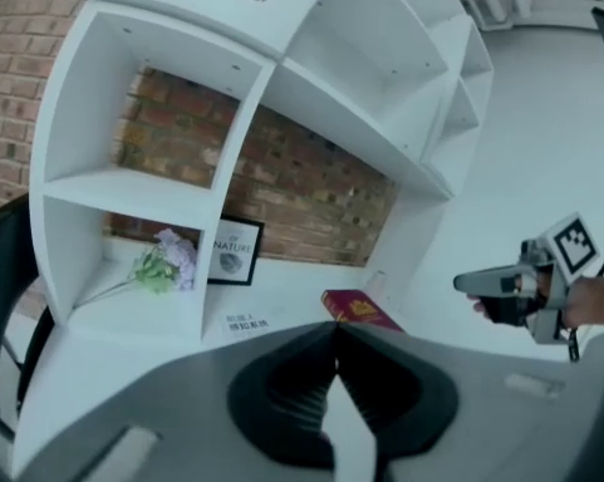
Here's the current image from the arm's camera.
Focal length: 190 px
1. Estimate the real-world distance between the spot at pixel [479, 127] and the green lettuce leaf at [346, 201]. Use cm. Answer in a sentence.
I can't answer that: there isn't a green lettuce leaf in the photo.
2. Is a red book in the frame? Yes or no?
Yes.
